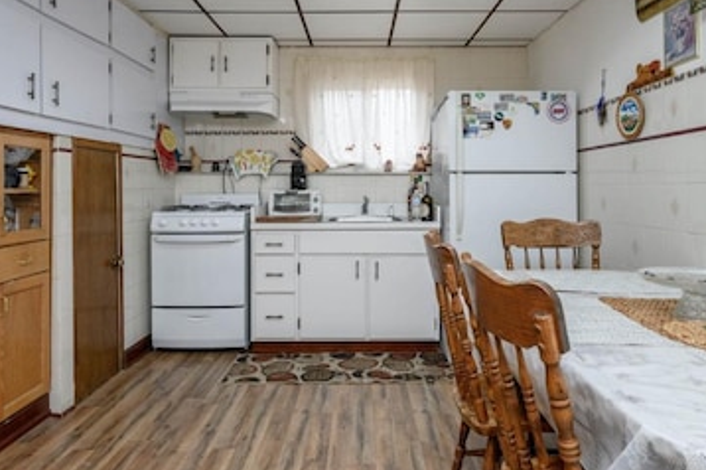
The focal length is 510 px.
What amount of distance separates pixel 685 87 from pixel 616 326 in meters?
1.48

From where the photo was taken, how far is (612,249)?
2930mm

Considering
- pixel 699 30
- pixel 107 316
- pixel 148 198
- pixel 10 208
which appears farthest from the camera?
pixel 148 198

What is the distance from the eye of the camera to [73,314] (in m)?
2.88

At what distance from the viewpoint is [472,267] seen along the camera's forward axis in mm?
1171

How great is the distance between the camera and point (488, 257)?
3356 mm

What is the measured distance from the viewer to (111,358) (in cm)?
331

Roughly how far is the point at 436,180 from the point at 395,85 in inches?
37.6

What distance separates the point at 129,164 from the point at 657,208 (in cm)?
323

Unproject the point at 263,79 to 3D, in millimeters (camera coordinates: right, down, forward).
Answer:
(-699, -1230, 3887)

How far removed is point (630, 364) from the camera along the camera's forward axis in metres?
1.09

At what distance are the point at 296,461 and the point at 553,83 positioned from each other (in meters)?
3.04

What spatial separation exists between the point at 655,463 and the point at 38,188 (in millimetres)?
2805

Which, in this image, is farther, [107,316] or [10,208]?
[107,316]

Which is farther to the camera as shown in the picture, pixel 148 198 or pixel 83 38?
pixel 148 198

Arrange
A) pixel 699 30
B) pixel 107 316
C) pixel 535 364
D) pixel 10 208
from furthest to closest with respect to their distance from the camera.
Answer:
pixel 107 316
pixel 10 208
pixel 699 30
pixel 535 364

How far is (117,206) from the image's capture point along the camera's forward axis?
333cm

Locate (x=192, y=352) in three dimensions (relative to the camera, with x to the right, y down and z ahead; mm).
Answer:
(-1148, 815, 3783)

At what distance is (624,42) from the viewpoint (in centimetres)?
270

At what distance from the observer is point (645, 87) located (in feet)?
8.28

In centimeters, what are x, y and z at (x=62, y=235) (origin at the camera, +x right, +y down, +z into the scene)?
(-156, -1, 278)

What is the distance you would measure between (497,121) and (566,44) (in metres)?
0.84

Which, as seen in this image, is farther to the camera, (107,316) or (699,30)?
(107,316)
